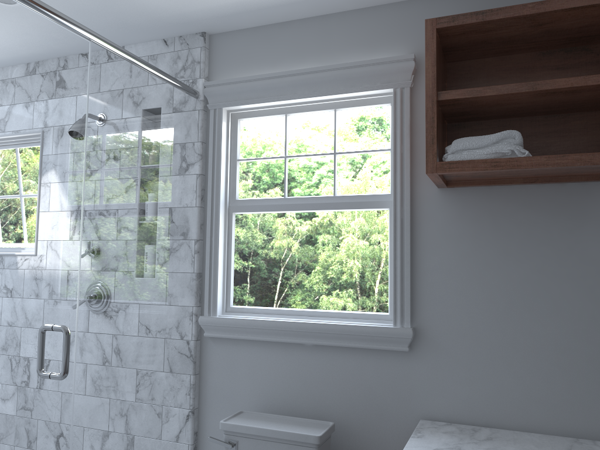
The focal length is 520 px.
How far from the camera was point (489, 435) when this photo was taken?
192 centimetres

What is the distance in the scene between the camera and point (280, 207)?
247 centimetres

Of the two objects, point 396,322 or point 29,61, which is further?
point 29,61

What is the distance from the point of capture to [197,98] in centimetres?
260

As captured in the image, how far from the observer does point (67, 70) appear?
5.75 metres

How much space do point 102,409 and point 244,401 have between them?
2.33m

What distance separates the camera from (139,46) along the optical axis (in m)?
2.76

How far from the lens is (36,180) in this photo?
17.0 feet

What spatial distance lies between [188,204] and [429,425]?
4.29 metres

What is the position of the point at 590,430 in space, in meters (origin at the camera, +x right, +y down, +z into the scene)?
(1.06, 0.75, 1.90)

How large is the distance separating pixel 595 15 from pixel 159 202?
457cm

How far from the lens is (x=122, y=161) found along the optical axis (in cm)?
554

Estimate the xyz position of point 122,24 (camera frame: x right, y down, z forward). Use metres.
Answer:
(-0.87, -0.99, 2.55)

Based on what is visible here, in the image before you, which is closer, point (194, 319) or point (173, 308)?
point (194, 319)

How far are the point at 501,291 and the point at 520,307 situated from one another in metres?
0.09

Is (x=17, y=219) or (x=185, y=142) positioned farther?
(x=185, y=142)

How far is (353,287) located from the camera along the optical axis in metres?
14.4

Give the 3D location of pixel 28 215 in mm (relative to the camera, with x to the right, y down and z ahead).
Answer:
(-2634, -94, 5040)

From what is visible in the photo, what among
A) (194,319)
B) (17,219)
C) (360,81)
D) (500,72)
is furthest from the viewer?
(17,219)

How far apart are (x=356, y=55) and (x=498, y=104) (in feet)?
2.40

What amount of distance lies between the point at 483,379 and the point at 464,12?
4.95ft

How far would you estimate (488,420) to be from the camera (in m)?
2.03

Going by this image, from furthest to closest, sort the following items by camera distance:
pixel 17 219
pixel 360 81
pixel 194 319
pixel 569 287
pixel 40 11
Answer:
1. pixel 17 219
2. pixel 194 319
3. pixel 360 81
4. pixel 569 287
5. pixel 40 11
